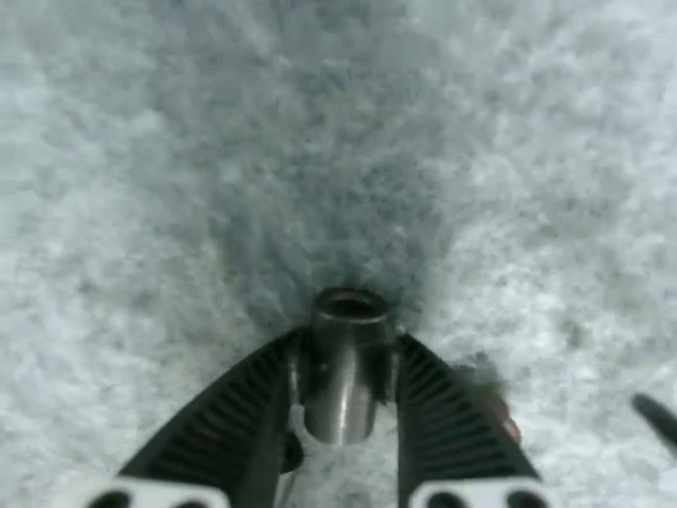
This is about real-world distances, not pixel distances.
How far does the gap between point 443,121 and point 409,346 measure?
5.2 centimetres

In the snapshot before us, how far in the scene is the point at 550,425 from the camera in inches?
4.98

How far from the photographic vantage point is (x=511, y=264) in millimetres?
110

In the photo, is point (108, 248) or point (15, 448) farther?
point (15, 448)

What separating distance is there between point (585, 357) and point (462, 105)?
0.069 metres

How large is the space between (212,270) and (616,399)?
0.107 meters

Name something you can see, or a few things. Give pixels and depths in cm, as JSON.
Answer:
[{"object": "dark metal sleeve", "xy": [341, 386], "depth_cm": 10.6}]

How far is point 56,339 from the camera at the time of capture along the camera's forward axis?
117 mm

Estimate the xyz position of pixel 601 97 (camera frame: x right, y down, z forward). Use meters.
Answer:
(0.051, -0.032, 0.098)

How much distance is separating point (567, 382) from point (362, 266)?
0.061 meters

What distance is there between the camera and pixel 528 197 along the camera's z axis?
10.5cm

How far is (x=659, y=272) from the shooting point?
0.111 metres

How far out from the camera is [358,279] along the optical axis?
112 millimetres

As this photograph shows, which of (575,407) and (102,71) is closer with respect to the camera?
(102,71)

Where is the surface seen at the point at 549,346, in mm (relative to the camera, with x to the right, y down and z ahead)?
(49, 23, 118)

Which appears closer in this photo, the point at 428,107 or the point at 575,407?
the point at 428,107

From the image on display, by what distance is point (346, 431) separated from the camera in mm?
109

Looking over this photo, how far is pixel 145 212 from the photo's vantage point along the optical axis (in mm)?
106
